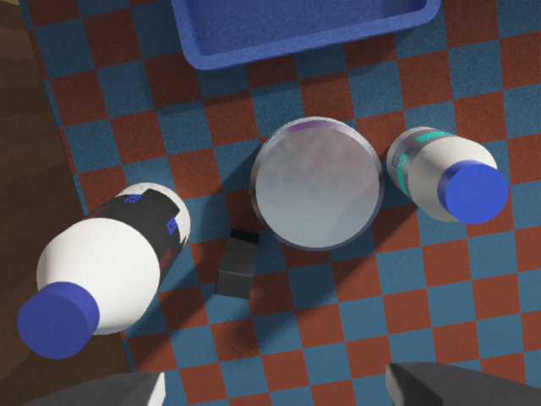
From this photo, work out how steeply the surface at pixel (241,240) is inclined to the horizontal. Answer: 90 deg
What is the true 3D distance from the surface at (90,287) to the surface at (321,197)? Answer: 14.8 cm
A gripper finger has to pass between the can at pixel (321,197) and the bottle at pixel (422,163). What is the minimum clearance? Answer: 0.8 cm
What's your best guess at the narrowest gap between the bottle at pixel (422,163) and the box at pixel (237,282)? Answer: 9.9 cm
